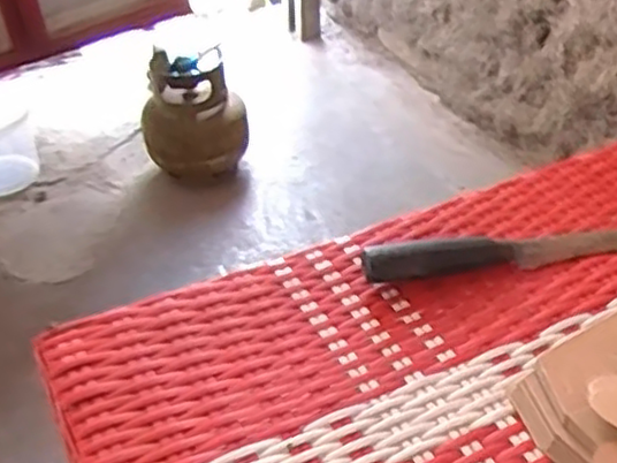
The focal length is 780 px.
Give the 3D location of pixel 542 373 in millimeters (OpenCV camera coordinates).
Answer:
(137, 83, 446)

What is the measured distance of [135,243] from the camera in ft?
6.03

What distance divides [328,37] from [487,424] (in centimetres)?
228.7

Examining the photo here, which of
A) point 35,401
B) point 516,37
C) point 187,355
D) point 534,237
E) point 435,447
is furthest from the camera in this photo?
point 516,37

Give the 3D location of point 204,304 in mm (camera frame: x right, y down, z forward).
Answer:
(-69, 49, 516)

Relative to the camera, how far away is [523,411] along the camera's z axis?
44.4 cm

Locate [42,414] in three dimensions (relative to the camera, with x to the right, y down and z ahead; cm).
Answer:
(-46.7, 32.1, 135.5)

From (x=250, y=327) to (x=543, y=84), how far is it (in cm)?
150.8

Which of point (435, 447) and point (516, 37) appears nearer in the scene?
point (435, 447)

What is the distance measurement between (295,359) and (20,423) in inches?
40.86

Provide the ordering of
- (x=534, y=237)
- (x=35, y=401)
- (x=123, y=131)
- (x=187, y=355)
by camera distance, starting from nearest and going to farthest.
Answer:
(x=187, y=355)
(x=534, y=237)
(x=35, y=401)
(x=123, y=131)

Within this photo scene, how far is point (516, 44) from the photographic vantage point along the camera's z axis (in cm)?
190.0

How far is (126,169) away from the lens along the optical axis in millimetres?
2012

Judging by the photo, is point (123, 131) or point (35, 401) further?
point (123, 131)

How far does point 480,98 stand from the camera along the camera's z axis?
2.07m

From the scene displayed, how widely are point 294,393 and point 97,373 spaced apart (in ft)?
0.40

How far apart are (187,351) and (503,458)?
7.95 inches

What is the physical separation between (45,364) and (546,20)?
63.58 inches

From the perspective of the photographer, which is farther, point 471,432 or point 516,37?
point 516,37

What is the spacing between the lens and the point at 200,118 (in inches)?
70.66

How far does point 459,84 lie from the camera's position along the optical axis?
6.903 ft

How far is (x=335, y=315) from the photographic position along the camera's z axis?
0.51 meters

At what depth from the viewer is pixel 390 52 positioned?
2.34m
